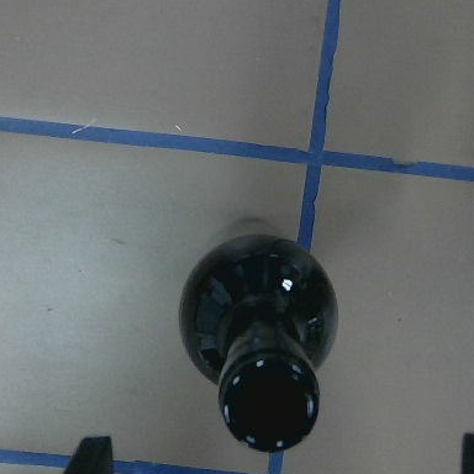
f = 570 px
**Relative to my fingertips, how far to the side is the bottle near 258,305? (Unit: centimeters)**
left 0.5cm

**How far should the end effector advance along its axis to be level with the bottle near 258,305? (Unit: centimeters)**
around 6.2cm

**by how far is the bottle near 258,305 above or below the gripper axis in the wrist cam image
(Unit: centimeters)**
up 2.7cm

